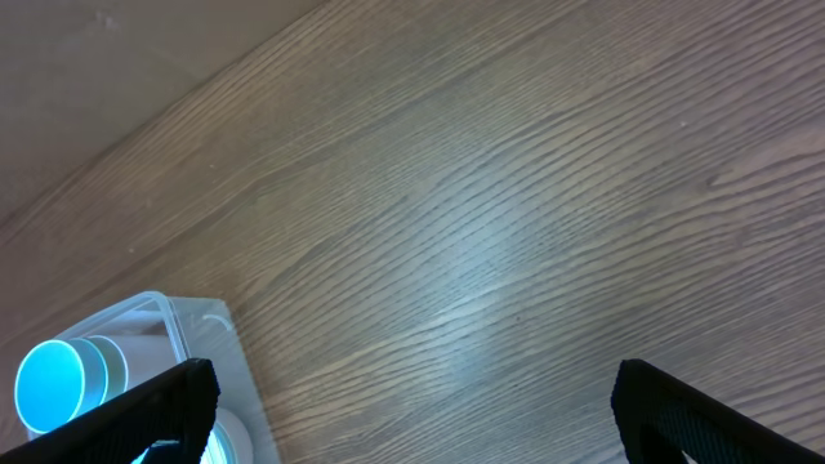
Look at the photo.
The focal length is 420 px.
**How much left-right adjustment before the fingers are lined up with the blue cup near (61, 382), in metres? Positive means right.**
-0.305

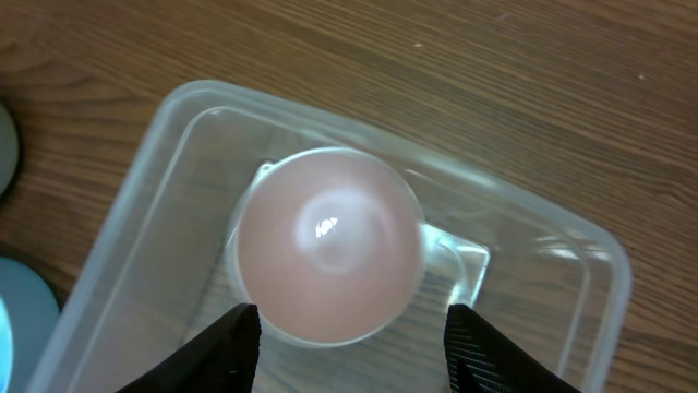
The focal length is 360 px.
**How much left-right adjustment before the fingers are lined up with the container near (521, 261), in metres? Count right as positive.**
0.112

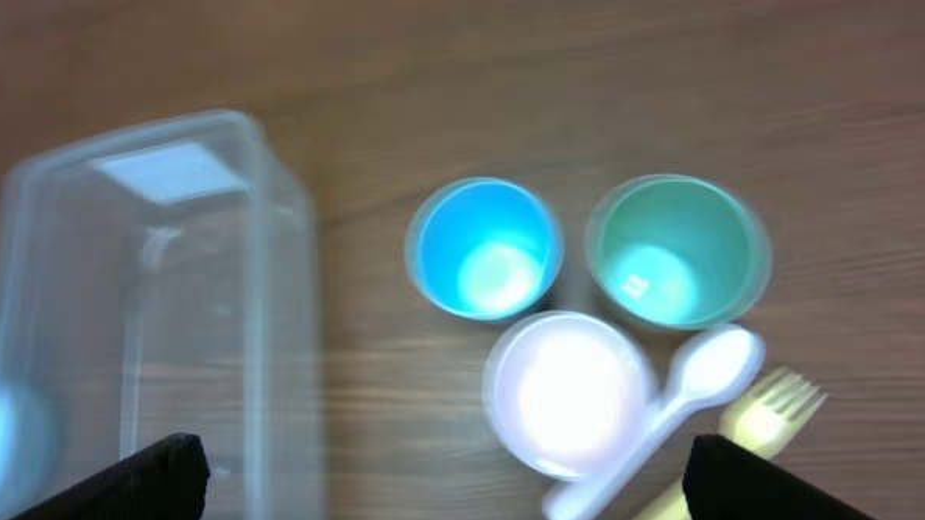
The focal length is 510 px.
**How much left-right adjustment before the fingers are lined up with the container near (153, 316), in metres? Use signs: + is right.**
-0.233

